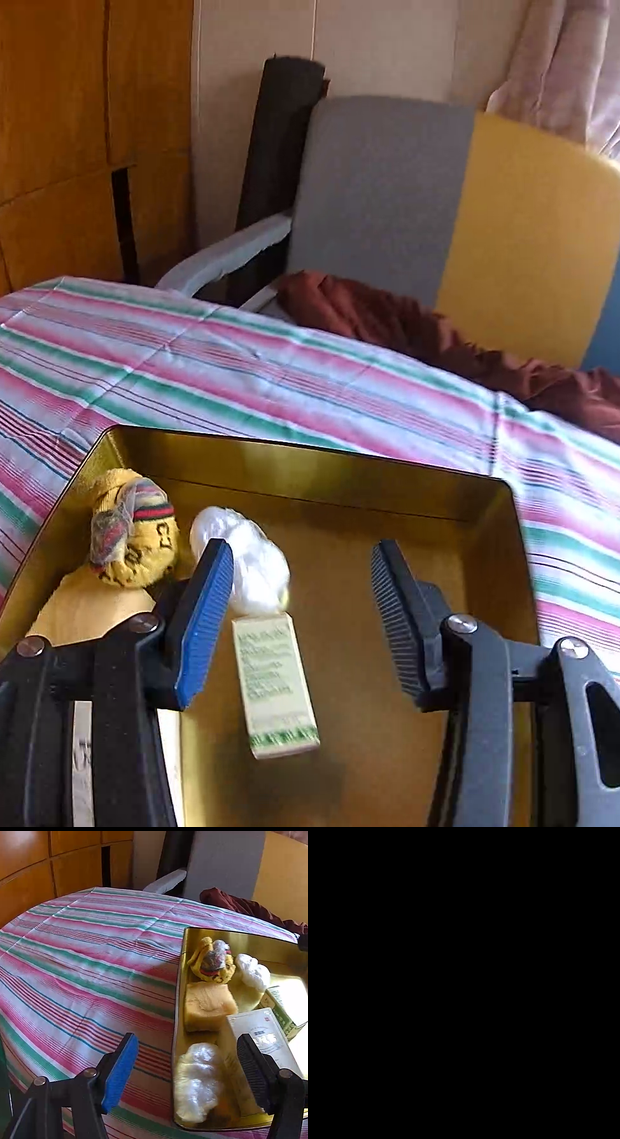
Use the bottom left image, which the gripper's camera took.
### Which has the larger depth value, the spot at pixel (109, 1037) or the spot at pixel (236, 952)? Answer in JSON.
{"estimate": "spot at pixel (236, 952)"}

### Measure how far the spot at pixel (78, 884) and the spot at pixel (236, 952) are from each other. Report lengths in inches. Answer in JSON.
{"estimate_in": 34.8}

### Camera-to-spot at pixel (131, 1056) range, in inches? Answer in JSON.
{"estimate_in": 4.2}

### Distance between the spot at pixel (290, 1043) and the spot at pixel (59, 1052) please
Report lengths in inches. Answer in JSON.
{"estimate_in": 11.4}

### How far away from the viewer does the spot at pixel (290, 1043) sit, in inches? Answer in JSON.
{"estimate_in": 7.1}

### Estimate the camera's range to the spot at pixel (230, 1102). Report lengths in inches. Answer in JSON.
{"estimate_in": 5.6}

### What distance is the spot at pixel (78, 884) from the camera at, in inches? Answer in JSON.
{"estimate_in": 31.8}

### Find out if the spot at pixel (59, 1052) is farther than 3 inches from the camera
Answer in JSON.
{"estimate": true}

